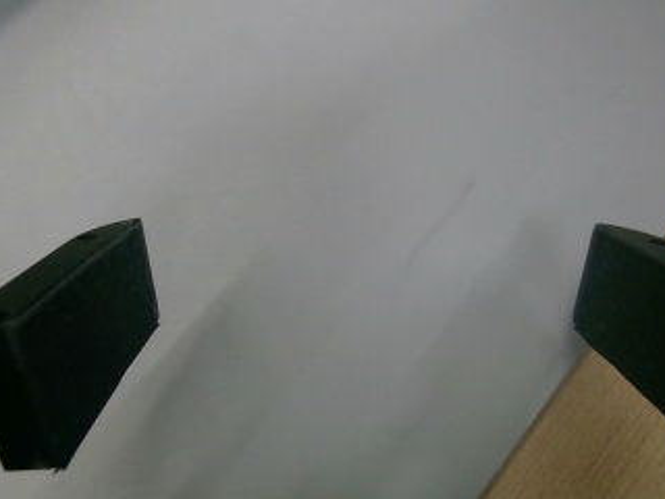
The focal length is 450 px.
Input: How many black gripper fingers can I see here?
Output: Two.
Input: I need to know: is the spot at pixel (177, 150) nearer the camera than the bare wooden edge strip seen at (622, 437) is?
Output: no
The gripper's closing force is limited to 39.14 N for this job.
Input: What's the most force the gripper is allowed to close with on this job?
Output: The gripper's closing force is limited to 39.14 N.
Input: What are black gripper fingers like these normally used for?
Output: Grasping and holding objects.
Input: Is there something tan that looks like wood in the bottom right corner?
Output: Yes, there is.
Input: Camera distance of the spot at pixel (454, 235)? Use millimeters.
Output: 119
